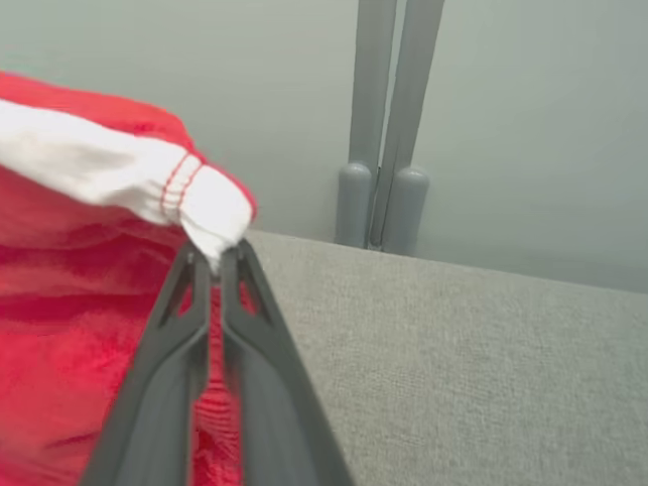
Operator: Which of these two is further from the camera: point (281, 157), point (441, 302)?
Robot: point (281, 157)
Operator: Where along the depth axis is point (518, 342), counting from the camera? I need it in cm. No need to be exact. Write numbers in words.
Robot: thirty-four centimetres
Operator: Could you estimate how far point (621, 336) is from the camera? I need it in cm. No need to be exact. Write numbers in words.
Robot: thirty-six centimetres
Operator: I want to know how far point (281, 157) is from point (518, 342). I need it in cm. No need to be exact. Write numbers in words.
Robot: forty centimetres
